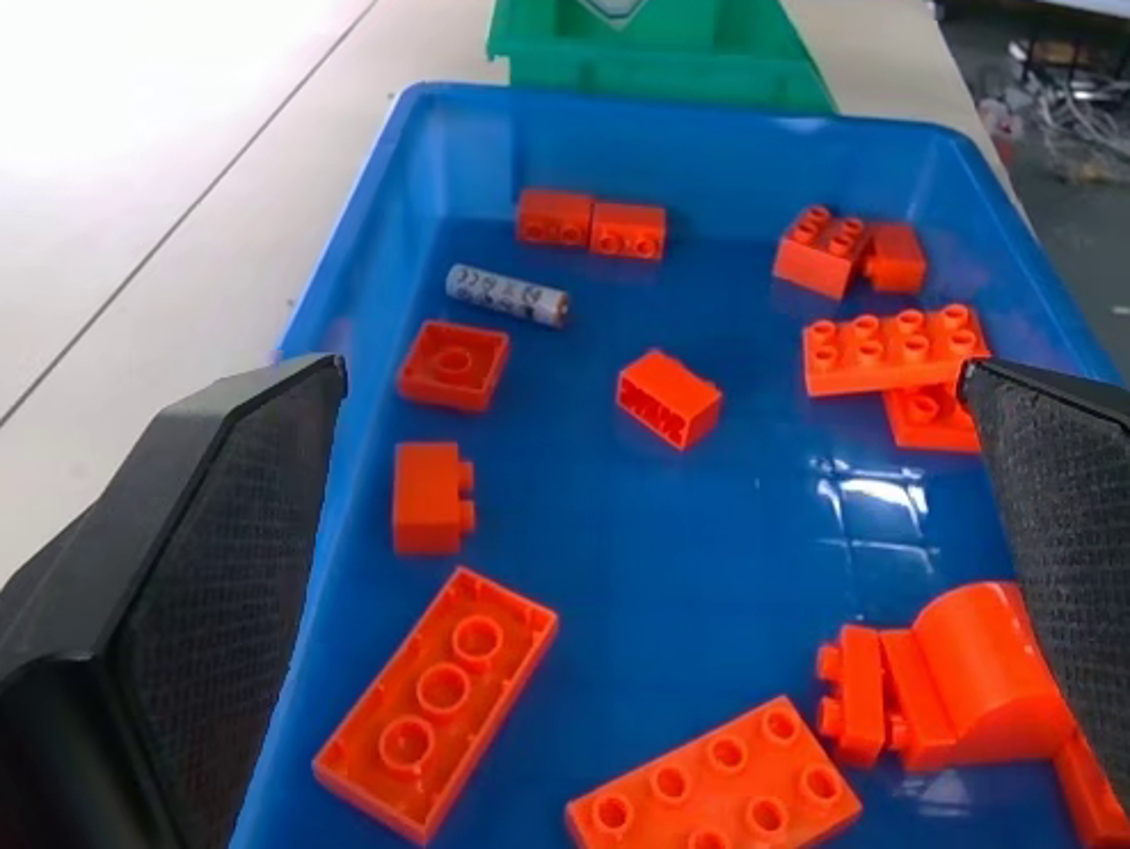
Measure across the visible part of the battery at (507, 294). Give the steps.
True size ≈ 4.8 cm
Edge pixels: (446, 277), (567, 312)
Size in the image = sqrt((567 - 446)^2 + (312 - 277)^2) = 126 px
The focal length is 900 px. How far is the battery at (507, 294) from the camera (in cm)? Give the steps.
Distance from the camera = focal length * true size / size in the image = 900 * 4.8 / 126 = 34.3 cm
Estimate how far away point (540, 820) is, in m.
0.203
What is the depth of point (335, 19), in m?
0.574
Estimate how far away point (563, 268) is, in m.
0.368
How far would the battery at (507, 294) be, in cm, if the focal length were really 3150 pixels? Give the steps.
Distance from the camera = focal length * true size / size in the image = 3150 * 4.8 / 126 = 120.0 cm
